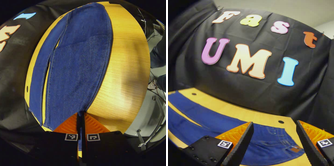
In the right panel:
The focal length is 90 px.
Say whether the jeans at (270, 147) is located less than 80 cm from the camera that shot this. Write 1 for yes and 0 for no. Answer: 1
Say whether the spot at (312, 118) is located less than 40 cm from the camera that shot this. Write 1 for yes and 0 for no. Answer: 0
Say whether the spot at (316, 100) is located less than 200 cm from the camera that shot this. Write 1 for yes and 0 for no. Answer: 1
